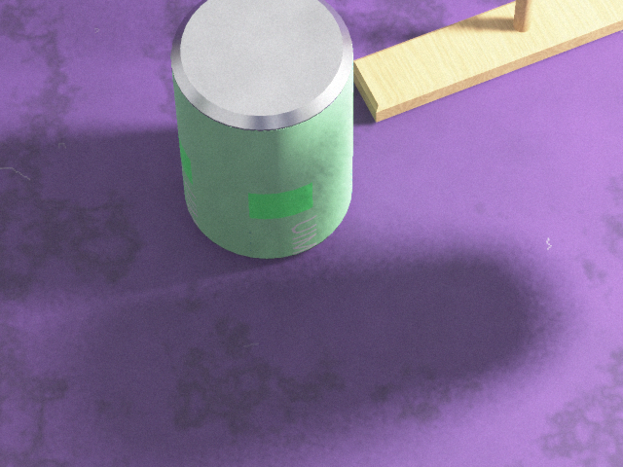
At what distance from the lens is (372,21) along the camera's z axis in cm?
113.1

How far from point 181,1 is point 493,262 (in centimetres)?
19.9

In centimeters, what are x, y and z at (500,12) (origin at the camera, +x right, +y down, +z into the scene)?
(8.7, -10.1, 111.8)

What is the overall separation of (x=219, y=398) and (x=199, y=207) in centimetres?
8.4

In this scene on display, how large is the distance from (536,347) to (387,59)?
155 mm

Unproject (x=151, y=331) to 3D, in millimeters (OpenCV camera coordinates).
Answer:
(-69, 42, 1048)

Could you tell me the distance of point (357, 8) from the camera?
113.5 cm

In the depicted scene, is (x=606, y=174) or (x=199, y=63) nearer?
(x=199, y=63)

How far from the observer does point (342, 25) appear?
0.997 meters

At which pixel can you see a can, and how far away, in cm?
(265, 123), 97.3 cm

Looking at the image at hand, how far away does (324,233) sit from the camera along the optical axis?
106.1 centimetres

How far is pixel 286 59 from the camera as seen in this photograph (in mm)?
986

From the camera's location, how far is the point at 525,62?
1.112 metres

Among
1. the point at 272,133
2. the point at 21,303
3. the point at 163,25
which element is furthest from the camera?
the point at 163,25

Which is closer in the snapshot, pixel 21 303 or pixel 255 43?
pixel 255 43

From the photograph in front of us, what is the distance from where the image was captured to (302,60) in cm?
98.5

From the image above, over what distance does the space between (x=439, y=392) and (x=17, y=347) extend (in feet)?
0.594

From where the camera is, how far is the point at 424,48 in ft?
3.635
